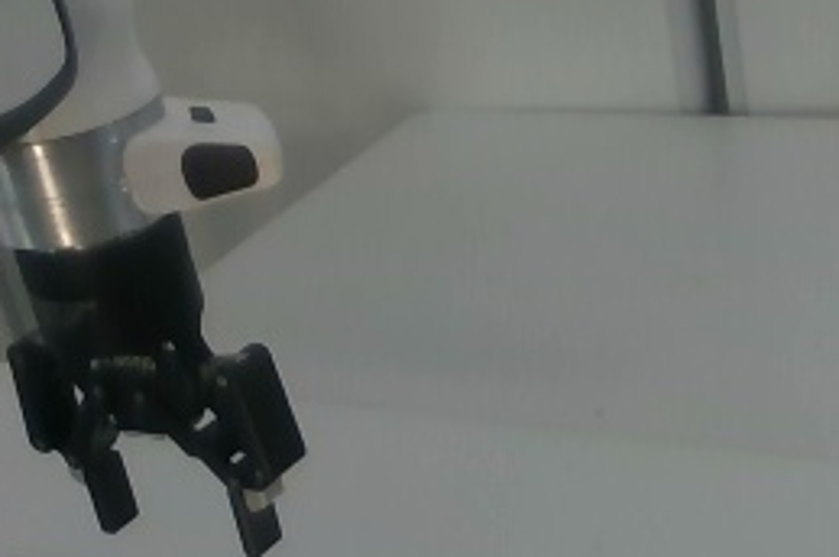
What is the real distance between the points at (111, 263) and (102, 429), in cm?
11.5
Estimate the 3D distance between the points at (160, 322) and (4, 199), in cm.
8.5
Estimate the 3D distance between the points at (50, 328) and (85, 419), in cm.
6.4
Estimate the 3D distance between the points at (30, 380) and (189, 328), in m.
0.103
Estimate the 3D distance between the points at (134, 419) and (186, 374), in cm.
4.8
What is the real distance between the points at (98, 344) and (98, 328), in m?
0.008
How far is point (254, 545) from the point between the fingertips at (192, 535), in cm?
5.0
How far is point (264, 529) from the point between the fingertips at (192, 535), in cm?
5.7
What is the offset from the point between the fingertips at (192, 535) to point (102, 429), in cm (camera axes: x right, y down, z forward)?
-4.0, -5.1, -1.9
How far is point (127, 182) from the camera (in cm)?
83.8
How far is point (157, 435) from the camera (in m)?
0.920
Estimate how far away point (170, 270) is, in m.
0.873
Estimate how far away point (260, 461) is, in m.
0.890
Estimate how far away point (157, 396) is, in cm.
89.8
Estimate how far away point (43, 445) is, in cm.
96.2
